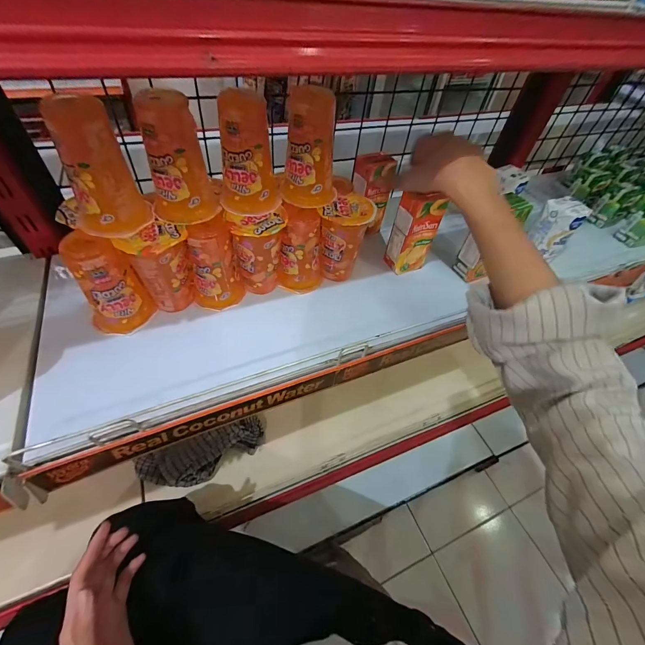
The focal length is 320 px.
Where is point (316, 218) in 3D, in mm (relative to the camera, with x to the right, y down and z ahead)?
(-8, -125, 378)

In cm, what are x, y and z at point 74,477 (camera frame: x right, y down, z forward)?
(-23.5, 14.6, 29.9)

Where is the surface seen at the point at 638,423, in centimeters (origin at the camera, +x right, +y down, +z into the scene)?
(23.7, 7.6, 24.6)

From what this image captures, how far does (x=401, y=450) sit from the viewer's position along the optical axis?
26.68 inches

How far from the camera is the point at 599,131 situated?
2.425ft

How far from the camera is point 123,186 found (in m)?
0.29

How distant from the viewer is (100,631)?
300 mm

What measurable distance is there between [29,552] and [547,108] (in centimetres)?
117.7

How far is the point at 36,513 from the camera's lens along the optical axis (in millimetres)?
623

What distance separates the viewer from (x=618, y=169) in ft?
2.04

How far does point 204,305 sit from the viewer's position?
15.90 inches

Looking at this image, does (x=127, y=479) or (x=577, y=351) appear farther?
(x=127, y=479)

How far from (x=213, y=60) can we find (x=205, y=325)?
0.28m

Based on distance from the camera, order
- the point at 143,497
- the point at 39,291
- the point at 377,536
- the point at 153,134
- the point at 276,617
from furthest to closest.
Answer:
the point at 377,536
the point at 143,497
the point at 276,617
the point at 39,291
the point at 153,134

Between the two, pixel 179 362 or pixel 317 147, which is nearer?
pixel 317 147

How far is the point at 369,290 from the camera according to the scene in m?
0.47

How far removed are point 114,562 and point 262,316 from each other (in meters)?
0.30

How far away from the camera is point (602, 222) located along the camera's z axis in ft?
1.95

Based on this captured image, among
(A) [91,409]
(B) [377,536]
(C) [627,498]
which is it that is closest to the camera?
(C) [627,498]

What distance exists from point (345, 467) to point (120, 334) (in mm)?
478

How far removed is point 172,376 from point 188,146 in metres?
0.24

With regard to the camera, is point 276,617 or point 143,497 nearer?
point 276,617

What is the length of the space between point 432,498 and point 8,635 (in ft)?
3.09
